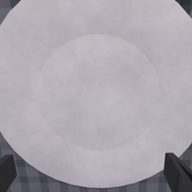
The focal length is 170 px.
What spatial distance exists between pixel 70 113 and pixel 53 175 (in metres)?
0.096

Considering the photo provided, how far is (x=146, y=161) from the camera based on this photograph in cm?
23.4

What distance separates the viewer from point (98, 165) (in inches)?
9.54

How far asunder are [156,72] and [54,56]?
122mm

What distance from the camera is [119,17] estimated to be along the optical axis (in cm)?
18.0

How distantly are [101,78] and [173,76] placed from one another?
8.5 centimetres

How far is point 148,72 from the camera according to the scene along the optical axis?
0.203m

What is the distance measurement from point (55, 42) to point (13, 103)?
0.092m

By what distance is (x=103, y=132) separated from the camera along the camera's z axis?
0.232m

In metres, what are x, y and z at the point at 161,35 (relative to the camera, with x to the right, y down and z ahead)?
(0.070, -0.066, 0.182)

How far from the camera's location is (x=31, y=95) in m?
0.218

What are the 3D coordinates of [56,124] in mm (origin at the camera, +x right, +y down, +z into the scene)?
(-53, 38, 232)

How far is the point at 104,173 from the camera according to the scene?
0.244 metres

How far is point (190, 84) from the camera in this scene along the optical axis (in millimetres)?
196

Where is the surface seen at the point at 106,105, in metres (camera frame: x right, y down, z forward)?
(0.014, 0.013, 0.219)

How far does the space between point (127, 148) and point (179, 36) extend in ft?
0.509

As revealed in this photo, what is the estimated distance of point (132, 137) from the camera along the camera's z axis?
0.761ft

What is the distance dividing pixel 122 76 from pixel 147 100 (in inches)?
1.77
